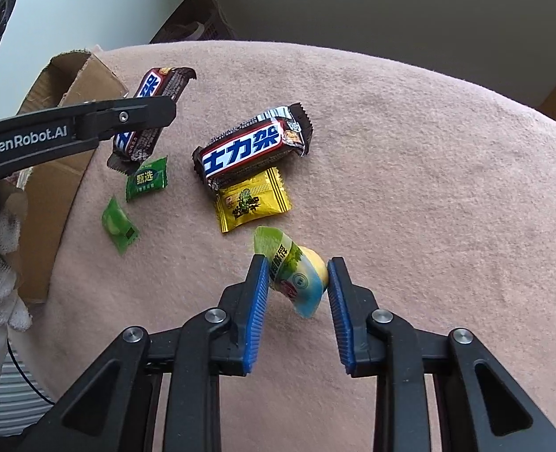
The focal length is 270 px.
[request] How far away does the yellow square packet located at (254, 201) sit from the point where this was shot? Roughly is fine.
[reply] approx. 16 centimetres
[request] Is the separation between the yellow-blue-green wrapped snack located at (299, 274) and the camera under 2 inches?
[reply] no
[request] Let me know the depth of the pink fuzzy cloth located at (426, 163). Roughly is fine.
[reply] approx. 15 centimetres
